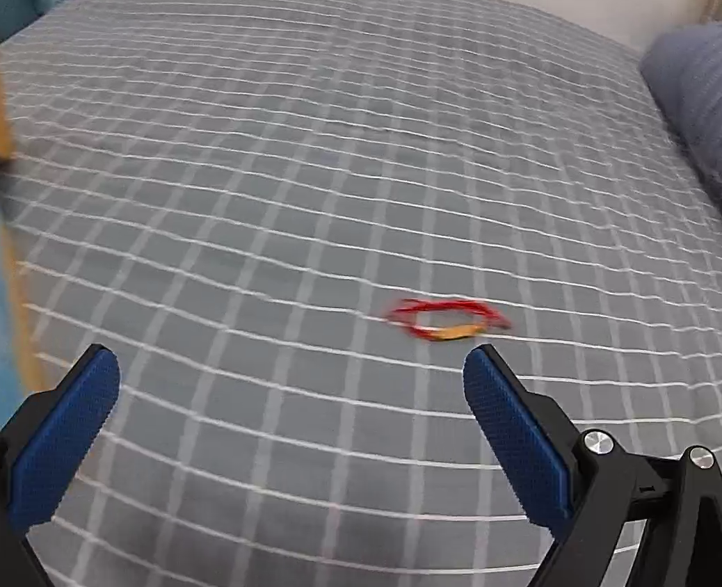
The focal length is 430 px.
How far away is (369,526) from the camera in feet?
0.80

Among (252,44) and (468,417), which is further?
(252,44)

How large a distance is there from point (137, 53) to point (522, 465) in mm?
789

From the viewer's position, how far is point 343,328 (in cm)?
33.0

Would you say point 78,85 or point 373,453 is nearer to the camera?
point 373,453

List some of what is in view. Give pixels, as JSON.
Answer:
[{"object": "red cord bracelet", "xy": [446, 320]}]

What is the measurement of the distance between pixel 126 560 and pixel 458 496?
215 mm

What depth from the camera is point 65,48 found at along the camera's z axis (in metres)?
0.58

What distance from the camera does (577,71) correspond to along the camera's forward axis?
0.75m

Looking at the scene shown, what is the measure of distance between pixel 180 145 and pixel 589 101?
0.76m

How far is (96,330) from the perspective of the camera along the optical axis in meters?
0.28

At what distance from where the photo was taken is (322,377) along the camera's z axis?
0.30 metres

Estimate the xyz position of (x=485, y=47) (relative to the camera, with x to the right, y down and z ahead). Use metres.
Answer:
(0.271, -0.480, 0.739)

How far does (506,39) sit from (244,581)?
969 millimetres

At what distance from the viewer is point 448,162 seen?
0.51m

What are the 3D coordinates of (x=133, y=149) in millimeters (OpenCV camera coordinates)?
(-264, -164, 427)

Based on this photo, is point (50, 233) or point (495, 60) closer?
point (50, 233)

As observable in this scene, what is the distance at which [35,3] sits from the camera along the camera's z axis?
62.7cm
